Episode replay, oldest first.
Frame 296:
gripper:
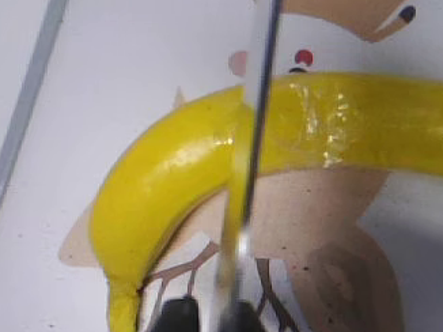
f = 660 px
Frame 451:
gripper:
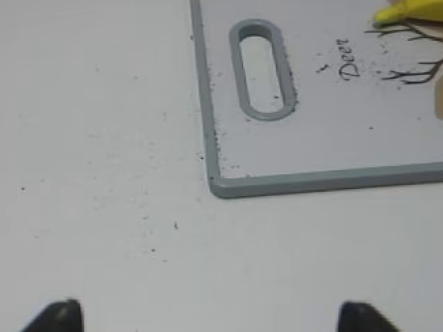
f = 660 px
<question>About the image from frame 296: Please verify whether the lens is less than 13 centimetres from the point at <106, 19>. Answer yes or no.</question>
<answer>no</answer>
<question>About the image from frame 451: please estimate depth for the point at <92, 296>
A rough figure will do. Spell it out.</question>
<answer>thirty-eight centimetres</answer>
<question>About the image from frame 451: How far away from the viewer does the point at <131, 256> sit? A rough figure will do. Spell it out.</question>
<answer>thirty-nine centimetres</answer>
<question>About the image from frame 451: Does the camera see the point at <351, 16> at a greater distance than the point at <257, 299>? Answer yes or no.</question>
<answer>yes</answer>
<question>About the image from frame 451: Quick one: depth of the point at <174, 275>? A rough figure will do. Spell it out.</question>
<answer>thirty-nine centimetres</answer>
